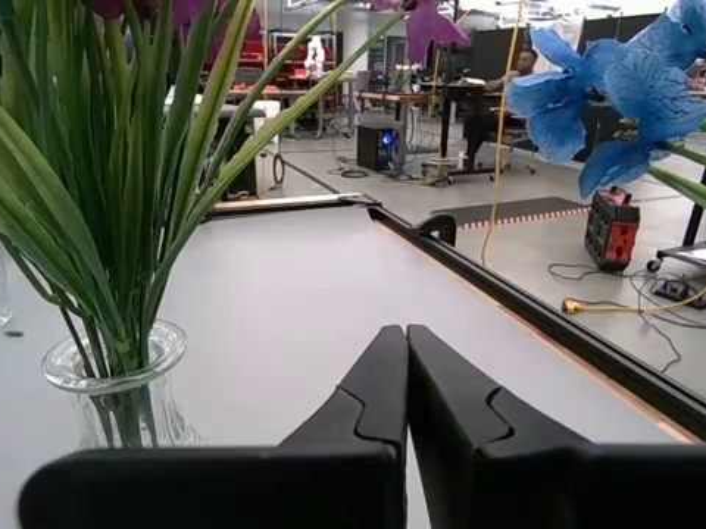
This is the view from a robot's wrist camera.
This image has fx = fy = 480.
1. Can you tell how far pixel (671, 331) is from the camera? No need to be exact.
approx. 229 centimetres
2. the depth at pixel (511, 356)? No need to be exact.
approx. 43 centimetres
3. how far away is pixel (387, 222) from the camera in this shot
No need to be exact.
approx. 79 centimetres
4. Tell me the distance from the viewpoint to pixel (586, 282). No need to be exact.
approx. 281 centimetres
